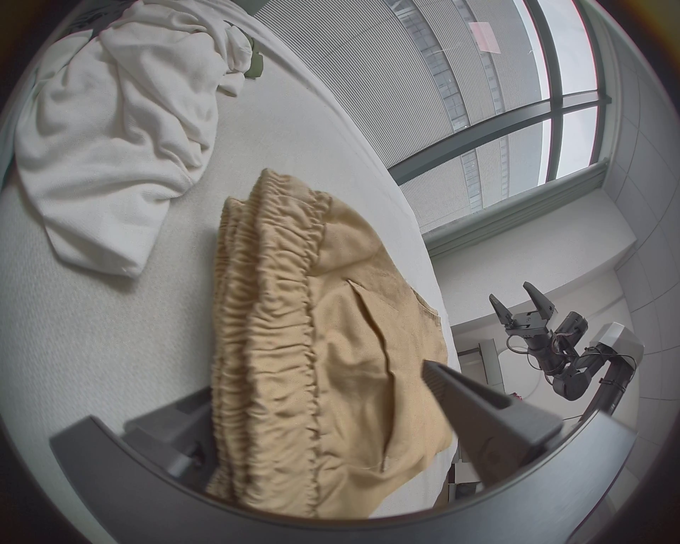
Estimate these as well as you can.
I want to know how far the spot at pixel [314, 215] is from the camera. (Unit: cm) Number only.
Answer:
7.6
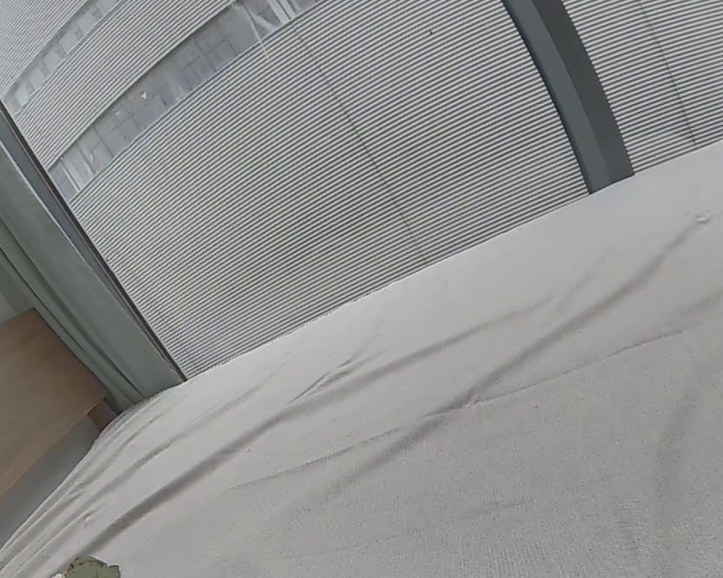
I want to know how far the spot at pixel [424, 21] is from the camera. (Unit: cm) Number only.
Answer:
109.5
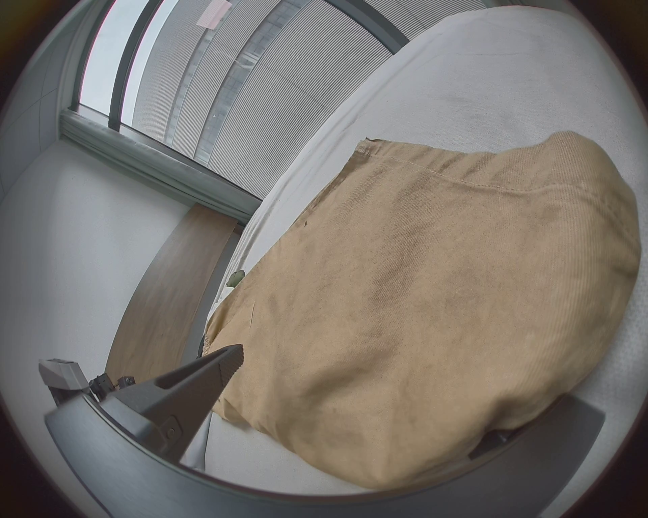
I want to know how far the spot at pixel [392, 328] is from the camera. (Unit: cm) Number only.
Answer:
7.4
